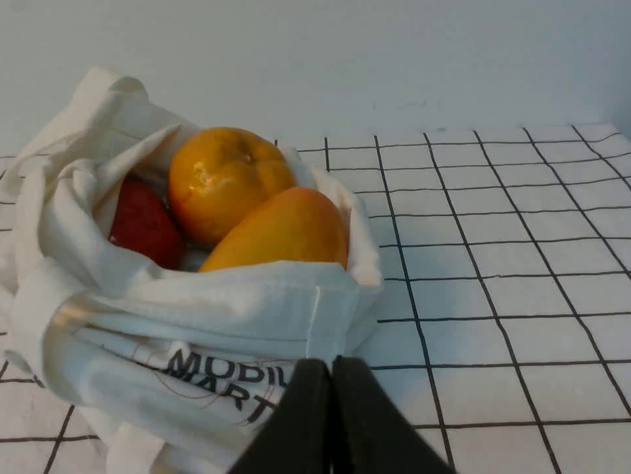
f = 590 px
Input: Looking at this photo, what's the depth of the red fruit near 142,223?
Output: 333 mm
Input: Compute the depth of pixel 298,199 in camera coordinates.
Output: 314 mm
Input: In this picture, how far from the camera is pixel 543,72?
Output: 535 mm
Input: Is it pixel 77,248 or pixel 291,440 that's closer to the camera?
Output: pixel 291,440
Input: Checking: how far is pixel 277,261 from my camera right now?
Output: 291 mm
Input: Find the distance between pixel 583,385 and the camera.
Output: 310 mm
Input: Can you measure the red fruit near 142,223 to pixel 583,385?
Output: 250 mm
